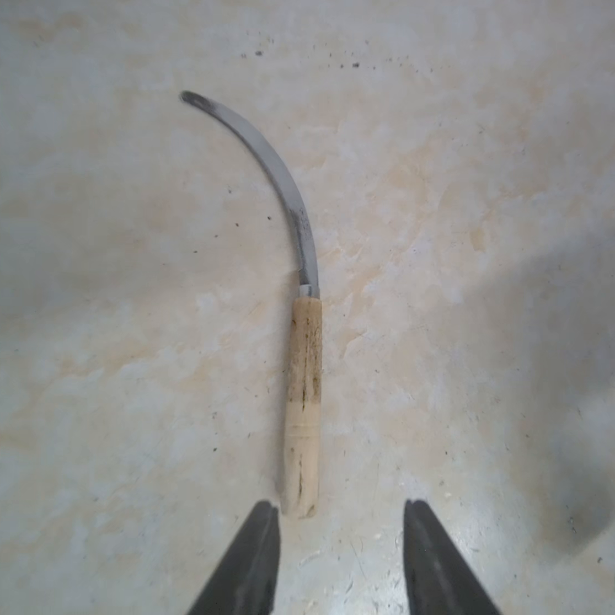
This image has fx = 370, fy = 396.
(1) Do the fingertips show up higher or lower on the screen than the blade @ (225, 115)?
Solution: The fingertips are lower in the photo.
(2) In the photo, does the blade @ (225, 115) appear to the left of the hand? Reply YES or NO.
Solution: YES
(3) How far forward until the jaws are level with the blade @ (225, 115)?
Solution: About 0.236 m along the axis.
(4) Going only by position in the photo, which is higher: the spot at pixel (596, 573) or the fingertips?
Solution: The fingertips are higher in the photo.
